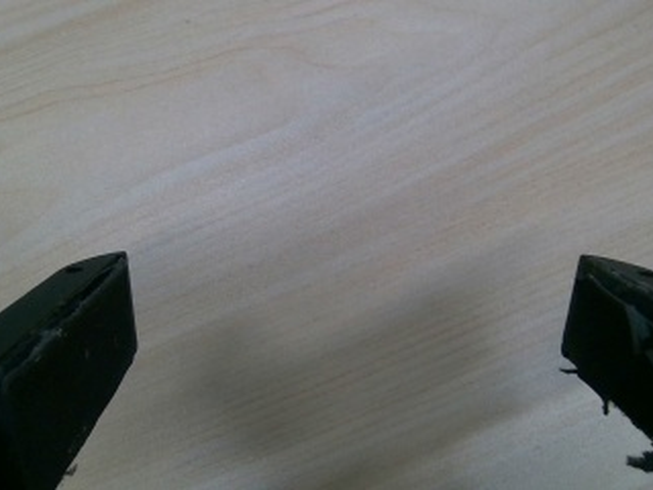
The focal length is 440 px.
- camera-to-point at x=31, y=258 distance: 12.4 cm
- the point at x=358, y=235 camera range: 12.5 cm
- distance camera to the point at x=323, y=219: 12.6 cm
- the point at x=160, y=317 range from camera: 12.1 cm
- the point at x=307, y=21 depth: 13.7 cm
